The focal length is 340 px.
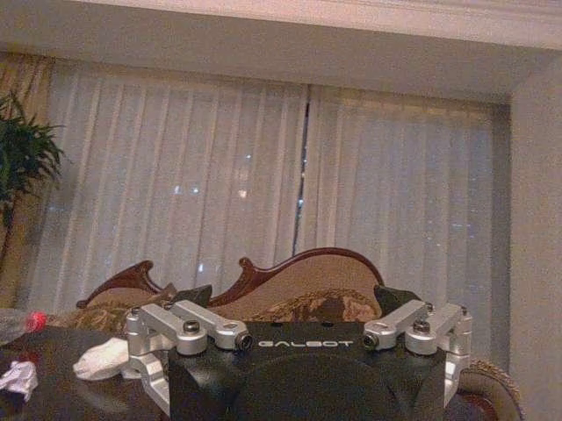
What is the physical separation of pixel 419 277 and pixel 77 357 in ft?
8.258

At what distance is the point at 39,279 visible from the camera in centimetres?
254.8

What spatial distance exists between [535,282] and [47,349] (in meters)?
2.292

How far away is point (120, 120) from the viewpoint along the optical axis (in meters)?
2.738

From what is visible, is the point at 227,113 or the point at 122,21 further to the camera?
the point at 227,113

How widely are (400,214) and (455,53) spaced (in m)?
1.171

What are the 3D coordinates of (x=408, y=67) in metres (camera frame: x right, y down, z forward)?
(0.851, -0.946, 2.212)

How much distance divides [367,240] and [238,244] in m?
0.992

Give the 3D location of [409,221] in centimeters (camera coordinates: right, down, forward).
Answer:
(103.2, 6.8, 267.7)

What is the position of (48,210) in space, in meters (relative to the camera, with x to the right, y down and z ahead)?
(-1.765, -0.014, 2.625)

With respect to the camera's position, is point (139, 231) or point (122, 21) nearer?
point (122, 21)

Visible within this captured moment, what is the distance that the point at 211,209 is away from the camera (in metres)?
2.646

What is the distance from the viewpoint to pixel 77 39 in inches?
91.06

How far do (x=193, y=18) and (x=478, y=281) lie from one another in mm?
2679

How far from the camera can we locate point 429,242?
2.652 m

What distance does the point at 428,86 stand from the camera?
7.963 feet

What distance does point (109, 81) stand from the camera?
2.785 meters

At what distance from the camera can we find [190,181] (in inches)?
105.26

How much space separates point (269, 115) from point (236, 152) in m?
0.402

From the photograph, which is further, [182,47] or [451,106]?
[451,106]

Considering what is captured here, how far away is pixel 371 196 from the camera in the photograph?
2.706 meters
